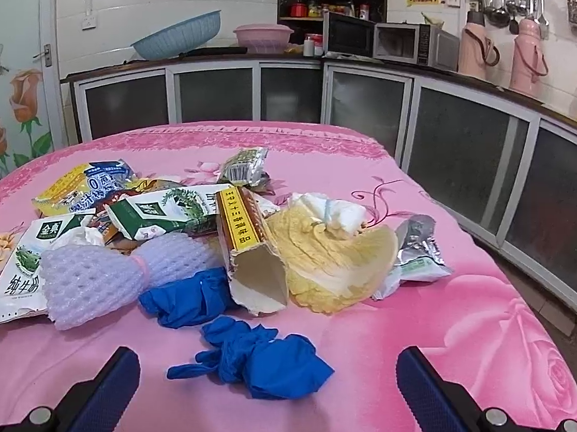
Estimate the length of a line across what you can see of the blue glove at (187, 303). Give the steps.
Actual size ≈ 3.3 cm
Edge pixels: (179, 280), (195, 324)
Apparent size = √((195 - 179)² + (324 - 280)²) = 47 px
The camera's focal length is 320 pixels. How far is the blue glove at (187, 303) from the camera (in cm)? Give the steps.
Depth = focal length · actual size / apparent size = 320 · 3.3 / 47 = 22.5 cm
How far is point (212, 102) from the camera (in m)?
1.489
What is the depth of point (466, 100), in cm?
97.7
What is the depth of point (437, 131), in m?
1.169
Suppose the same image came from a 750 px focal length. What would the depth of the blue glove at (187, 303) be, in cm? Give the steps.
Depth = focal length · actual size / apparent size = 750 · 3.3 / 47 = 52.7 cm
